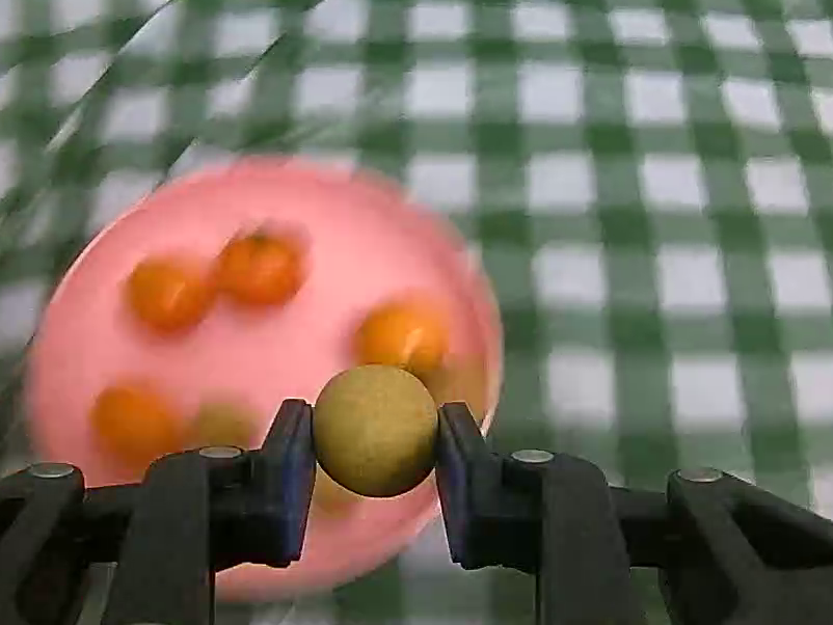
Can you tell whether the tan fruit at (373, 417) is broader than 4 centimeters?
No.
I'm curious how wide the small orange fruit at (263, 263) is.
Roughly 4.0 centimeters.
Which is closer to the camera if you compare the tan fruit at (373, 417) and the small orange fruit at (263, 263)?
The tan fruit.
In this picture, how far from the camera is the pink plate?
Roughly 35.4 centimeters.
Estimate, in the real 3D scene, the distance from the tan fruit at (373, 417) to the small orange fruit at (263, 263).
Roughly 21.0 centimeters.
